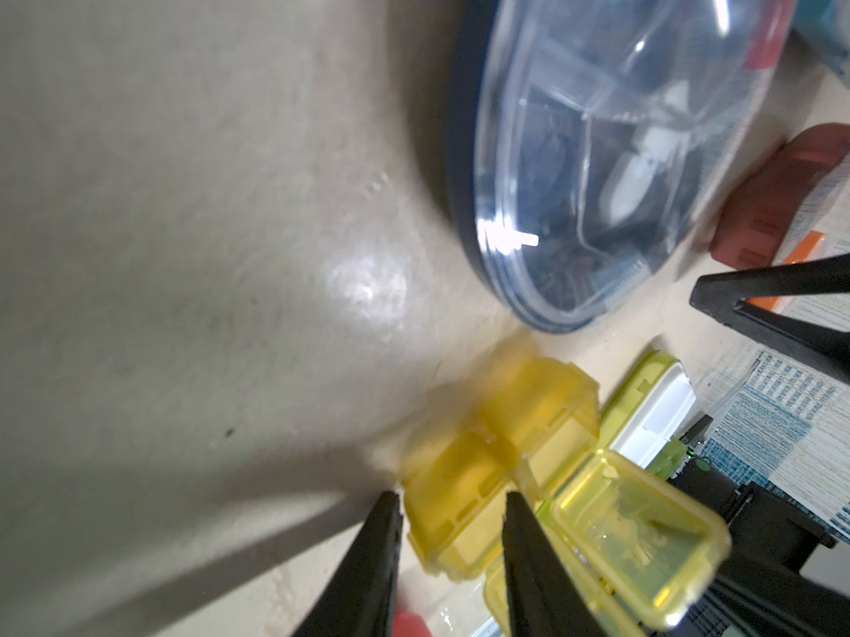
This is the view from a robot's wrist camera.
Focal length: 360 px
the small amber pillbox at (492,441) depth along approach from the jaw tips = 0.7 centimeters
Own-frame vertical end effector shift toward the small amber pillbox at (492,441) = Up
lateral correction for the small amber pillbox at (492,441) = Right: 0.9 centimeters
